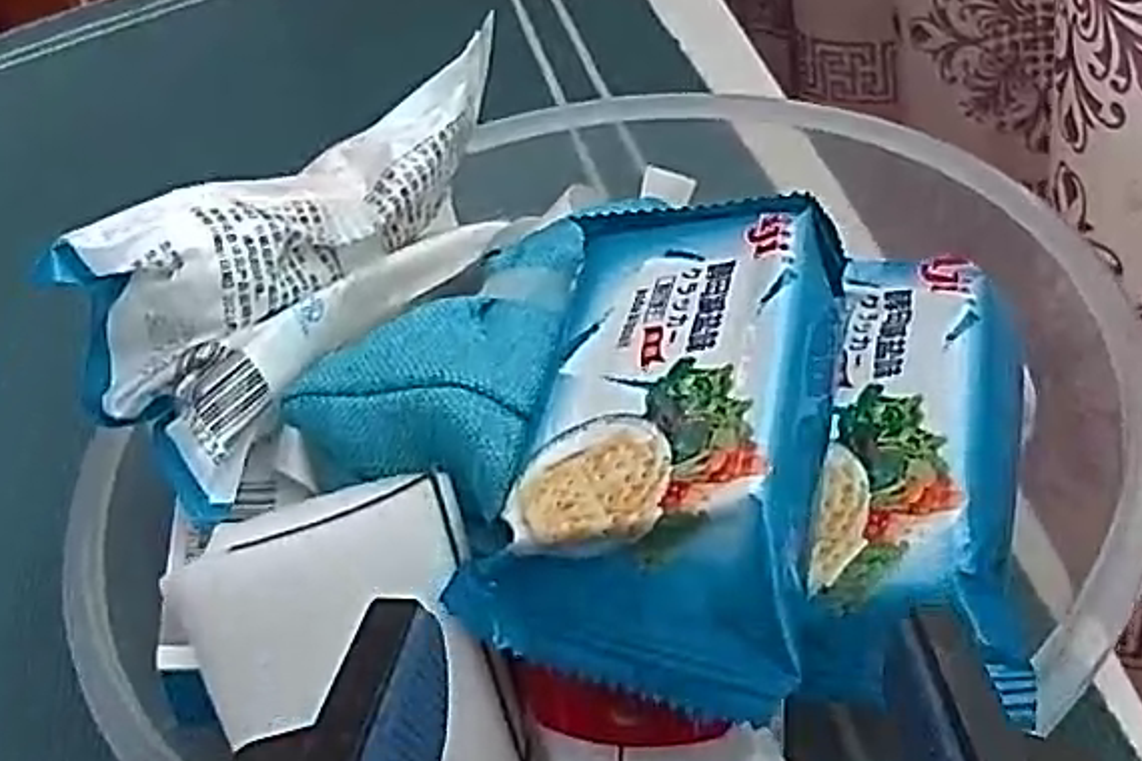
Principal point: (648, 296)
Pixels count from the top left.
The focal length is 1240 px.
What are the coordinates, in cm, of the blue cracker pack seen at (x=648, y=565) in a camera-centered frame with axes x right, y forward, z up?

(-0.1, 17.3, -3.6)

